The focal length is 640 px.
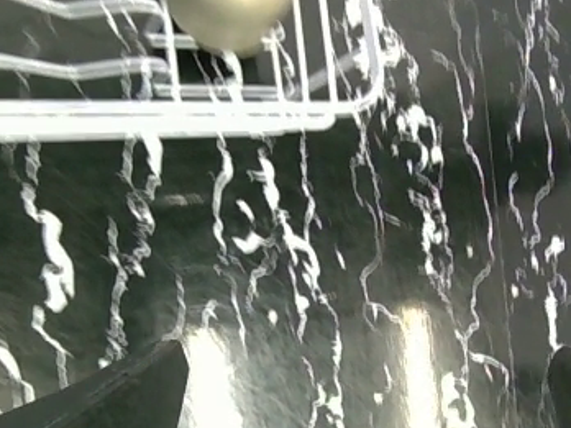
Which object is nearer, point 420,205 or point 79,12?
point 79,12

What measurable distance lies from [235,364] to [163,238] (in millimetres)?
86

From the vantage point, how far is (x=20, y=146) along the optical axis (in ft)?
1.215

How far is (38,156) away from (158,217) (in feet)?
0.228

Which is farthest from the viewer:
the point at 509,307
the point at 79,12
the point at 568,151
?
the point at 568,151

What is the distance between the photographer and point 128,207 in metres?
0.382

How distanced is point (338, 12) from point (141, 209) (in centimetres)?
19.0

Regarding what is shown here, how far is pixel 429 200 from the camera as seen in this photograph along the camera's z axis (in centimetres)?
44.7

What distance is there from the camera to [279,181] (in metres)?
0.414

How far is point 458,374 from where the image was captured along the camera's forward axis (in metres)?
0.434

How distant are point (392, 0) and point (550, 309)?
25.7 cm

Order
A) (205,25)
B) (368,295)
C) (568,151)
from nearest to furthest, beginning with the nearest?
(205,25) < (368,295) < (568,151)

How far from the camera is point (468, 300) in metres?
0.445

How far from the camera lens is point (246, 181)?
407 millimetres

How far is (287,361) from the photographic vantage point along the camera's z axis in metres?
0.396

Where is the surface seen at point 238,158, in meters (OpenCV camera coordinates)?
(-0.028, -0.034, 0.408)

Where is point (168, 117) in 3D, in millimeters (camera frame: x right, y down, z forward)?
(-68, -56, 398)

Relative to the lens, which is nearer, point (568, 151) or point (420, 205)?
point (420, 205)

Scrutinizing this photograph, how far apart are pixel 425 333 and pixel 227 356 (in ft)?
0.455

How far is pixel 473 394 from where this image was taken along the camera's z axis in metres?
0.434

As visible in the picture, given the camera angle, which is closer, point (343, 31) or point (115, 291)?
point (115, 291)

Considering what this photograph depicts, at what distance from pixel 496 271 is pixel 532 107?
136mm

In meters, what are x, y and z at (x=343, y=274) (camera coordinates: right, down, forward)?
(0.038, 0.040, 0.417)
